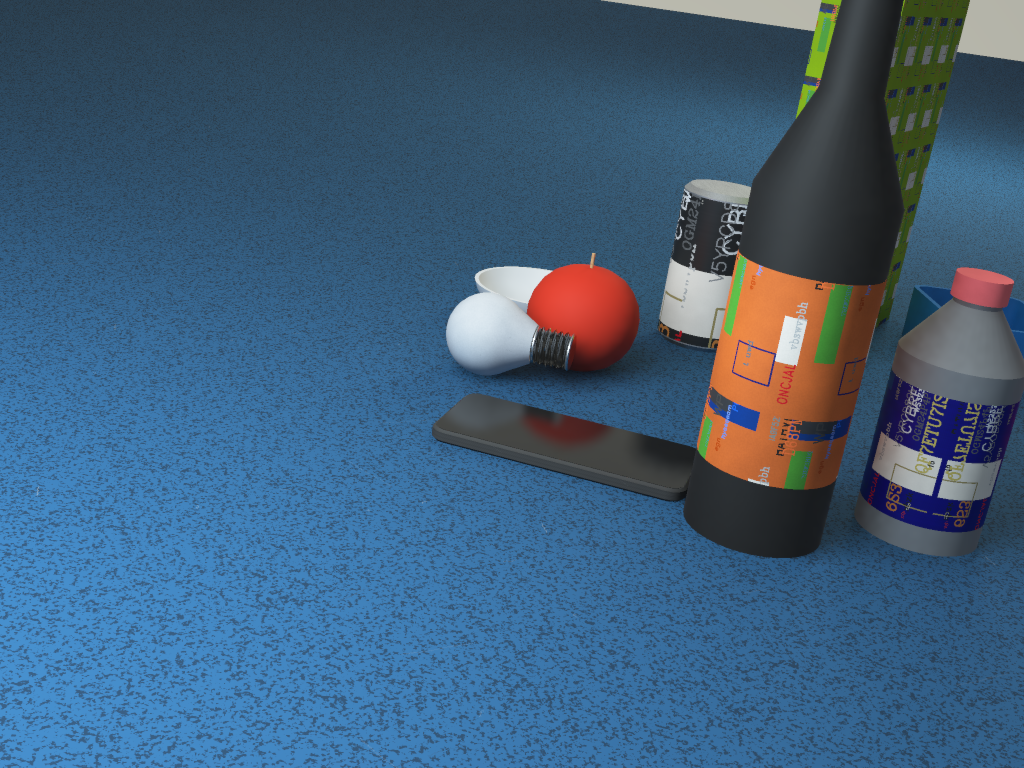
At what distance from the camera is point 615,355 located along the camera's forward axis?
2.963 feet

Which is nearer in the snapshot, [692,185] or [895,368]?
[895,368]

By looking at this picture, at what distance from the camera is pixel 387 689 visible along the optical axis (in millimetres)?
525

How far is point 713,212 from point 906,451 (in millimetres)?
315

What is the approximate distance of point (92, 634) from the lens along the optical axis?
531 mm

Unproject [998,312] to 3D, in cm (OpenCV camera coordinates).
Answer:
(25.8, -3.8, 69.9)

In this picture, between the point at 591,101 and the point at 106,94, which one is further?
the point at 591,101

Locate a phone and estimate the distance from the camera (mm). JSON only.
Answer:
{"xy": [568, 446], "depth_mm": 770}

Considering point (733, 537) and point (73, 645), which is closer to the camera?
point (73, 645)

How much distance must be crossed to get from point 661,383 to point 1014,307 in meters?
0.40

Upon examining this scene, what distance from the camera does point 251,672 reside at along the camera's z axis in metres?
0.52

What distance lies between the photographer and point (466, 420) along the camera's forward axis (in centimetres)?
78.5

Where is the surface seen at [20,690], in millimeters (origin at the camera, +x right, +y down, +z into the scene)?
(-183, 114, 489)

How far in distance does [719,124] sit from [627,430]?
1532 mm

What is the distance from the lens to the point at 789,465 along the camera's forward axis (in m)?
0.67

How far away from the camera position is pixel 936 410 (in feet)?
2.29

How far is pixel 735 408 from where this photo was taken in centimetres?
67.4

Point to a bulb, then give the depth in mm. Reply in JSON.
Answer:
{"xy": [503, 337], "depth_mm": 859}

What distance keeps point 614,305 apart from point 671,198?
0.71 metres
